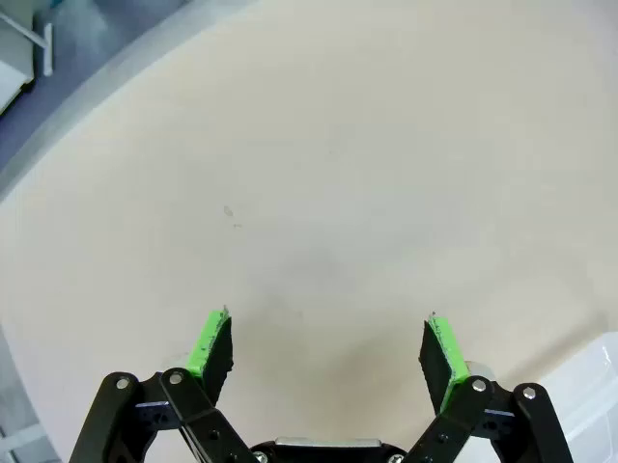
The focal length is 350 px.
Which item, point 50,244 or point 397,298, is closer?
point 397,298

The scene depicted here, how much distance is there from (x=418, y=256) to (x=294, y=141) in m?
0.123

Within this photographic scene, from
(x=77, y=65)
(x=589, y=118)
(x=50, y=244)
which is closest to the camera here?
(x=589, y=118)

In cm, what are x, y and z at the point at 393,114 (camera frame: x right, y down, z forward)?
(6.3, -9.2, 24.6)

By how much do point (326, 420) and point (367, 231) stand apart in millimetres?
140

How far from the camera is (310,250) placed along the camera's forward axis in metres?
0.245

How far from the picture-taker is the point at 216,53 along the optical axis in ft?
0.899

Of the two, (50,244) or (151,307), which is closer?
(151,307)

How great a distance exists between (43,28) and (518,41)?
2085 mm

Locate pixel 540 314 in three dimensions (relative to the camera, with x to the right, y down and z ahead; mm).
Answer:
(171, 58, 215)

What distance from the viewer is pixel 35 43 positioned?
117.7 centimetres

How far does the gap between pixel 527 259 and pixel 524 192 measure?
0.165 feet

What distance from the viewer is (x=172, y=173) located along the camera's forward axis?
26.8 cm

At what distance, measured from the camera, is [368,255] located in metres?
0.239

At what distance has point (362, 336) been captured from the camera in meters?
0.234

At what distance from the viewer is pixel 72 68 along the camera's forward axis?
111.5 centimetres

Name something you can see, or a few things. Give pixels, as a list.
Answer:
- clear tub (597, 385)

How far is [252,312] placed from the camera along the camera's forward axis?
247 millimetres
